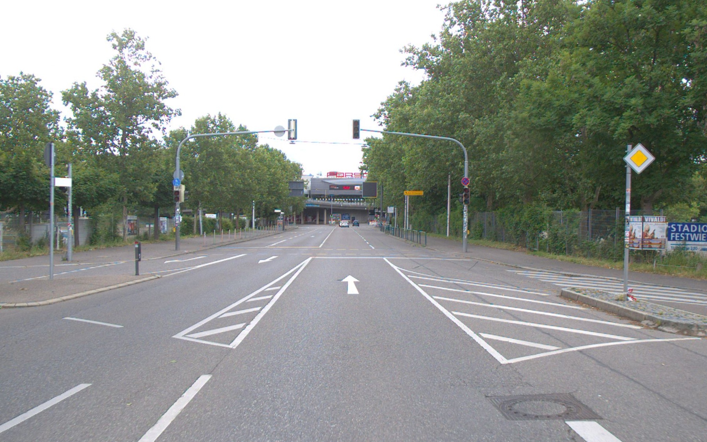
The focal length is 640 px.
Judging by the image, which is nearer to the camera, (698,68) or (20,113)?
(698,68)

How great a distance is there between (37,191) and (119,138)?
13.0m

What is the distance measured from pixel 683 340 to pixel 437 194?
5616 centimetres

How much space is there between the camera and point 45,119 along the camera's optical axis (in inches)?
2323

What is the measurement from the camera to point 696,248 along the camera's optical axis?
2362 centimetres

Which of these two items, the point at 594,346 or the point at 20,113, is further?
the point at 20,113

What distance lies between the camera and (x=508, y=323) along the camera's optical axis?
393 inches

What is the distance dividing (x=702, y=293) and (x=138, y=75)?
2981cm

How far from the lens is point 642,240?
23672 millimetres

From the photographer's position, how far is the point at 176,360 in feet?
23.7

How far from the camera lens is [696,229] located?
23.6 metres

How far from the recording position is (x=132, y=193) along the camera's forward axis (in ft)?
117

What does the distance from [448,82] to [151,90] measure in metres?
20.2

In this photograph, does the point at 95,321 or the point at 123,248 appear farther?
the point at 123,248

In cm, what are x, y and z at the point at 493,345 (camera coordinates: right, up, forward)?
(177, -150, 805)

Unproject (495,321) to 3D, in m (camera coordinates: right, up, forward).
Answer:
(2.26, -1.54, 10.18)

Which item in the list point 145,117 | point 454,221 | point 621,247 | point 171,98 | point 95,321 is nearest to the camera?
point 95,321

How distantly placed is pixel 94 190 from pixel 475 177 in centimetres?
2158

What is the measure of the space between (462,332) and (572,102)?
56.6 feet

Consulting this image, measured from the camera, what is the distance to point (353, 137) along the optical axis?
109ft

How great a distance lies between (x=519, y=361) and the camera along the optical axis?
23.6 feet

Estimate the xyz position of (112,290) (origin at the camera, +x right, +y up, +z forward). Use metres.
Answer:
(-5.43, -1.49, 14.53)

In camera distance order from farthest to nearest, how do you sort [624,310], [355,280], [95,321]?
[355,280], [624,310], [95,321]
